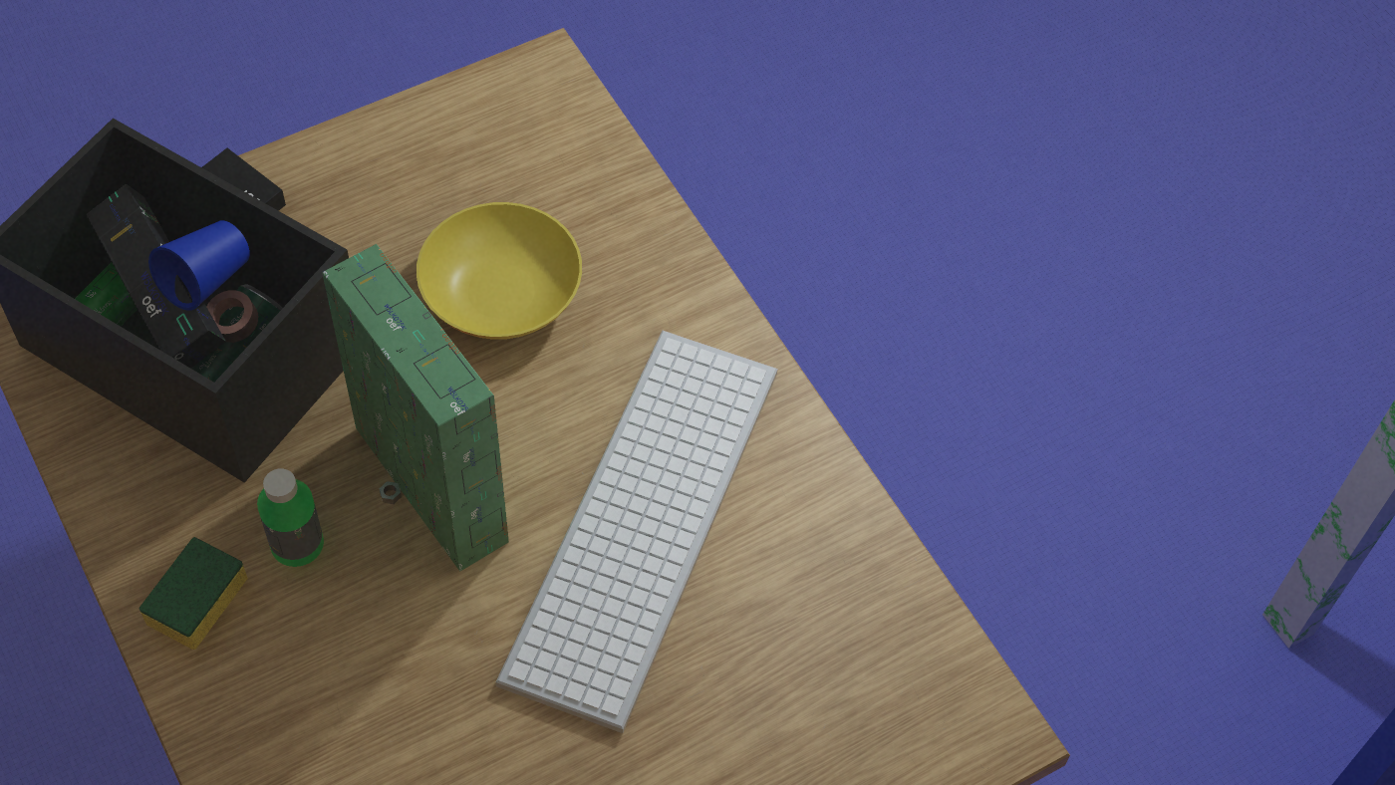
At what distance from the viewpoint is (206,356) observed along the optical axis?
1.990 metres

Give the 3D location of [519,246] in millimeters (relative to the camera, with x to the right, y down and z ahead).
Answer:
(-193, -158, 2174)

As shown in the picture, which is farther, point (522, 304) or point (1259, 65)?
point (1259, 65)

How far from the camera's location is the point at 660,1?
3.614m

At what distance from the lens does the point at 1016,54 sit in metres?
3.574

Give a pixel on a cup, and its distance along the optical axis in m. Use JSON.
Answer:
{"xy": [198, 262], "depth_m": 1.937}

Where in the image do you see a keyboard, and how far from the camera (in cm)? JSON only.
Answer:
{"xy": [638, 533], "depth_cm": 198.4}

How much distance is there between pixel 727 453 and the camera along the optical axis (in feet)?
6.679

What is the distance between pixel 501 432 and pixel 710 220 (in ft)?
4.441

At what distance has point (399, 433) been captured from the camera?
189.2 centimetres

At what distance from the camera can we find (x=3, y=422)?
3.102m

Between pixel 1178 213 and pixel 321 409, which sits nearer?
pixel 321 409

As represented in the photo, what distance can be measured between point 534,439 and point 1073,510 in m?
1.272

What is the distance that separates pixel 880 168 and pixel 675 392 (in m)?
1.445

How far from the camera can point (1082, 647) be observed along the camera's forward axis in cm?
295.7

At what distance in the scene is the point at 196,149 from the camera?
3.399 metres

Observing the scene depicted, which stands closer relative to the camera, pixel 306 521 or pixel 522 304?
pixel 306 521

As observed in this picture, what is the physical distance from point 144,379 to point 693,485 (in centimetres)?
54.9

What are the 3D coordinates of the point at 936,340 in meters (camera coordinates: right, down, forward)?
(0.386, -0.085, 3.240)
